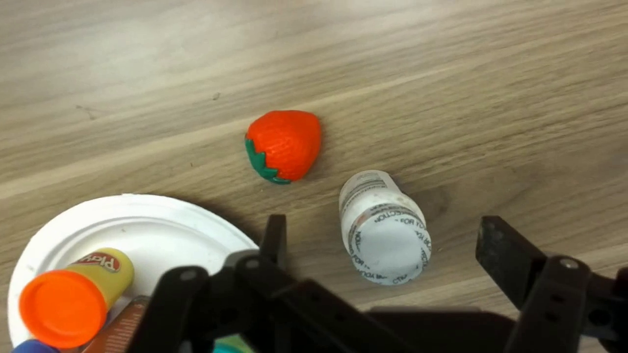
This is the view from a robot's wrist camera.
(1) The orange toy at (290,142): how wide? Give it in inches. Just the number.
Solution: 1.8
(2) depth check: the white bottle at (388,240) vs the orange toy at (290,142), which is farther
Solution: orange toy
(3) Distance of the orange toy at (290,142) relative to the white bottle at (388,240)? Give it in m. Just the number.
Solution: 0.080
